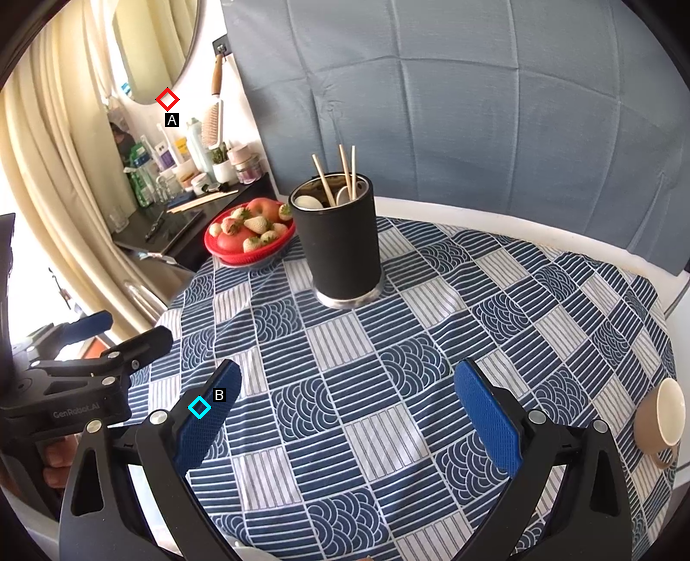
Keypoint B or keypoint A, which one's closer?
keypoint B
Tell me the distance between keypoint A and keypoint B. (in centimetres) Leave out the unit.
93.3
